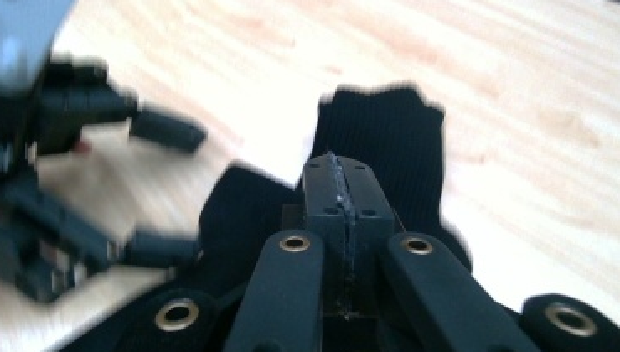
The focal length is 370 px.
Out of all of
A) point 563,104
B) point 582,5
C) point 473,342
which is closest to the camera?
point 473,342

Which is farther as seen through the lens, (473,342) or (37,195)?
(37,195)

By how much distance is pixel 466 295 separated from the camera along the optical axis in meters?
0.059

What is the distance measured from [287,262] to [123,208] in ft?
0.581

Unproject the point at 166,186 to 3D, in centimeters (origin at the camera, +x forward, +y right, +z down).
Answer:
(21.9, -8.7, 0.7)

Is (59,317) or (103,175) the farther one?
(103,175)

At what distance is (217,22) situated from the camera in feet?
1.026

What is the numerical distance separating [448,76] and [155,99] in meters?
0.215

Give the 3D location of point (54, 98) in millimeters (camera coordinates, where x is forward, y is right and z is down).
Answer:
(168, -121, -37)

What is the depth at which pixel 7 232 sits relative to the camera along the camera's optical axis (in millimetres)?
129

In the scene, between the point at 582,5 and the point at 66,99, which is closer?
the point at 66,99

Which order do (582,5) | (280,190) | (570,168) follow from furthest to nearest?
(582,5), (570,168), (280,190)

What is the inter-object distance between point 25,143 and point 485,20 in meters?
0.332

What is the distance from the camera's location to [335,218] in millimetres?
82

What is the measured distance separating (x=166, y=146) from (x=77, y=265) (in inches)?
3.79

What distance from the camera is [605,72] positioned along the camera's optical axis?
0.270 meters

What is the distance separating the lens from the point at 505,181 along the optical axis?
0.218m

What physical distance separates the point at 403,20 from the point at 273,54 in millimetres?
116

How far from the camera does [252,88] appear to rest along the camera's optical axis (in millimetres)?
266

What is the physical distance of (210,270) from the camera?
0.171 meters

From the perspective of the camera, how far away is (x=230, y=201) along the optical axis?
18.6 cm

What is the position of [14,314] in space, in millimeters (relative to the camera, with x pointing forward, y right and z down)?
(178, -147, 69)

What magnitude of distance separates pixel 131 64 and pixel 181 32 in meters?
0.051
